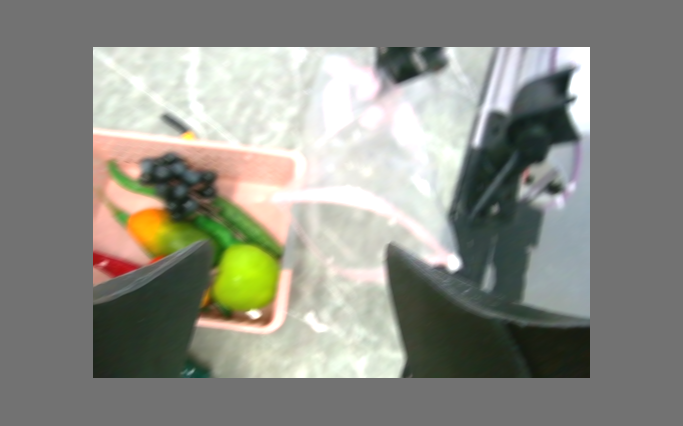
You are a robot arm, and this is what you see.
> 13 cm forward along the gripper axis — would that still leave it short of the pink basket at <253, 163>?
yes
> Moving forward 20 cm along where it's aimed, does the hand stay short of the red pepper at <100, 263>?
no
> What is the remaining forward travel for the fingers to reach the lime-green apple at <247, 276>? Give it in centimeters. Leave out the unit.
6.9
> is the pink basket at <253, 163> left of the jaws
yes
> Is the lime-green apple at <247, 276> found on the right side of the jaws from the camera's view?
no
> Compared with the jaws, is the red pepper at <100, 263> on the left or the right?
left
